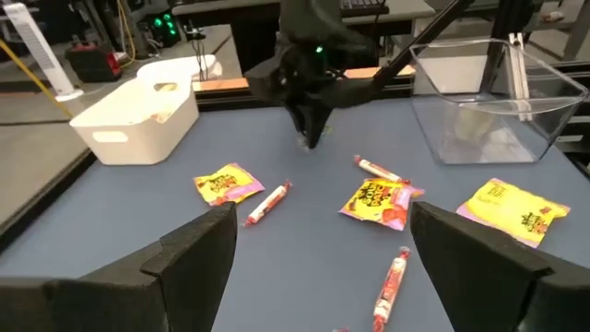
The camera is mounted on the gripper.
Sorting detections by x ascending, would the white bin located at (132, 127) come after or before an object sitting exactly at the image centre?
before
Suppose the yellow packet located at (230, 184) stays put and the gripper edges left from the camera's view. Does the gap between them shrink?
yes
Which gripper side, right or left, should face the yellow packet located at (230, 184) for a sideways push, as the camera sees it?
left
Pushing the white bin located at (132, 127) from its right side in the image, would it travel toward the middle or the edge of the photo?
the edge
